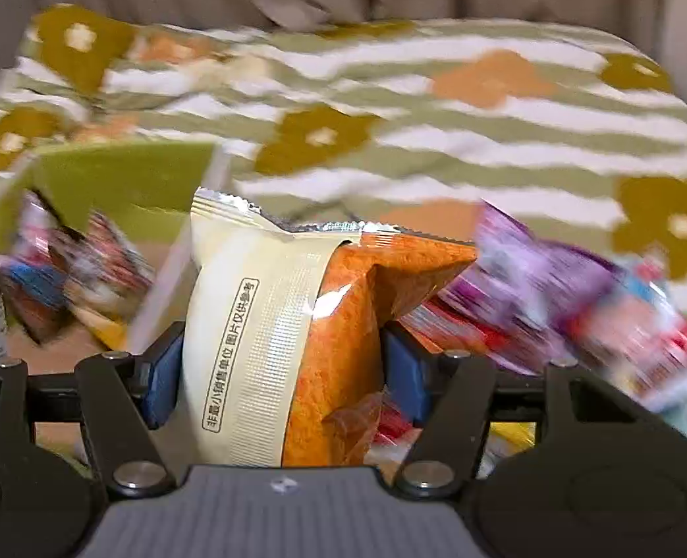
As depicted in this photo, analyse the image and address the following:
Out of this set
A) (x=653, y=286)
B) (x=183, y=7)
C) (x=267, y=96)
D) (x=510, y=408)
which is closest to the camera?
(x=510, y=408)

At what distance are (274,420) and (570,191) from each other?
2.507ft

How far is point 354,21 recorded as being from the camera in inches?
49.43

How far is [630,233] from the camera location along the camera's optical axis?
2.191 feet

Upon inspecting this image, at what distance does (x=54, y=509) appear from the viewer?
46mm

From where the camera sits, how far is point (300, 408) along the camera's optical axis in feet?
0.364

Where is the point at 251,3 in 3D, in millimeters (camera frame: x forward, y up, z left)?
(1313, 839, 267)

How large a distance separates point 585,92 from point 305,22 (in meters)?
0.755

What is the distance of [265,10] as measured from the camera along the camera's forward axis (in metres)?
1.148

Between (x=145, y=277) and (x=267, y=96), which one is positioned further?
(x=267, y=96)

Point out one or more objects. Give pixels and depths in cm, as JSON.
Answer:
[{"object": "orange snack bag", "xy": [341, 311], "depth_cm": 11.5}, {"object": "bedspread", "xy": [407, 120], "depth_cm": 88.8}]

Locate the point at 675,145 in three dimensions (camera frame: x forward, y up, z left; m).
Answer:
(0.754, 0.224, -0.642)

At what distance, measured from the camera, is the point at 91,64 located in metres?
1.059

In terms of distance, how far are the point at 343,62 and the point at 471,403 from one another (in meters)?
1.127

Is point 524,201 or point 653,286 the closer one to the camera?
point 653,286

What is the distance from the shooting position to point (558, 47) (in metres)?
1.001

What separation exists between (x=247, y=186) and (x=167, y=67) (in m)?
0.517

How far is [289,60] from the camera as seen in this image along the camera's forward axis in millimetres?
1106
